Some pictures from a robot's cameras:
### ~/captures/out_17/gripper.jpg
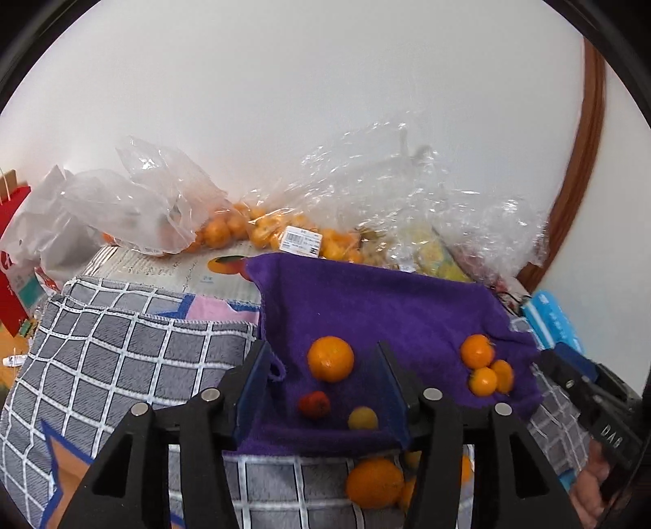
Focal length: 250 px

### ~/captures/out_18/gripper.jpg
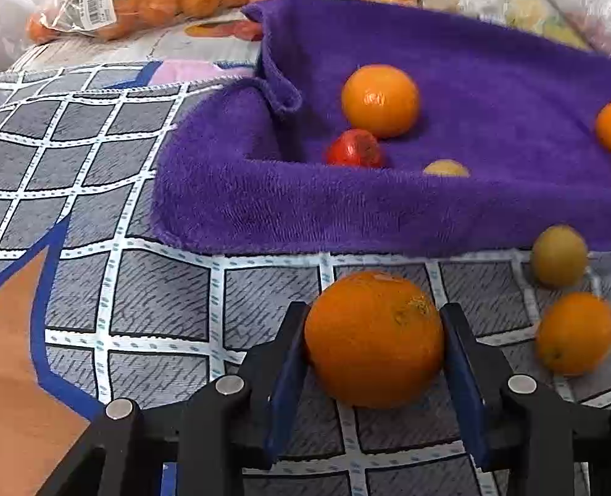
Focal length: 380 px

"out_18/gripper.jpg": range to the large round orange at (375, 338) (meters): 0.093
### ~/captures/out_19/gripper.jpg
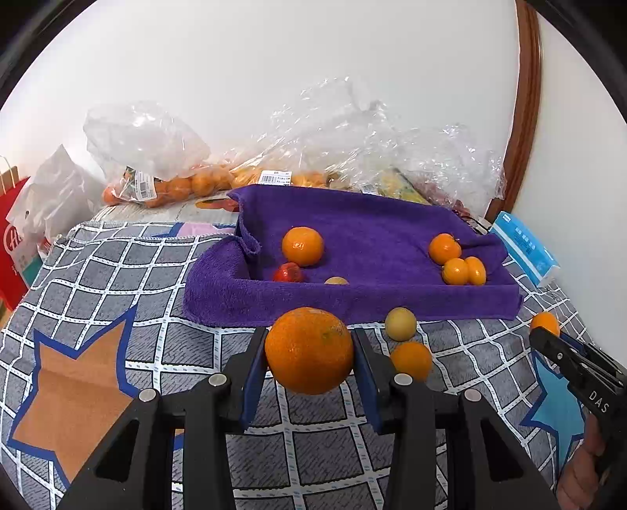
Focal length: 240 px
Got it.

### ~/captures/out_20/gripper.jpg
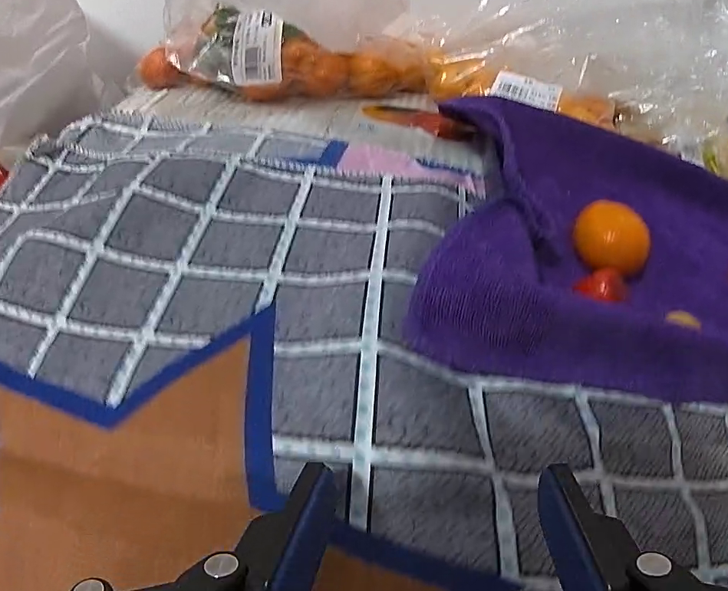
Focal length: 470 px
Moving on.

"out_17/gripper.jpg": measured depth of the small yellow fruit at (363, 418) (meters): 0.171
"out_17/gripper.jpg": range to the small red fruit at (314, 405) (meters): 0.173
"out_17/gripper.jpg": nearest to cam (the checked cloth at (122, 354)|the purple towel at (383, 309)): checked cloth
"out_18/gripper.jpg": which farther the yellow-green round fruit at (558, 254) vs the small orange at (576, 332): yellow-green round fruit
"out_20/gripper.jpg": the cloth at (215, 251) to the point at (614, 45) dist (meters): 0.364
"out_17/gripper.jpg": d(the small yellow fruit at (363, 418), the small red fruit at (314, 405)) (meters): 0.039
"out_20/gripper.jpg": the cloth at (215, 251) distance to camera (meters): 0.199
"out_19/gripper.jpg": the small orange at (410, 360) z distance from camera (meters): 0.143
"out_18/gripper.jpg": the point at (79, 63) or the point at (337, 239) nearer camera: point at (337, 239)
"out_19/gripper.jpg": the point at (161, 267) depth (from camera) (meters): 0.207
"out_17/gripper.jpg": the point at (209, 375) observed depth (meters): 0.185
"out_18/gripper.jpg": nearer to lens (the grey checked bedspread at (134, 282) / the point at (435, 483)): point at (435, 483)
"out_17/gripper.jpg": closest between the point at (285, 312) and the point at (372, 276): point at (285, 312)
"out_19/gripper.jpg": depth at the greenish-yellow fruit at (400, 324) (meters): 0.172
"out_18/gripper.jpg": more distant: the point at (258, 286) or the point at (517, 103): point at (517, 103)
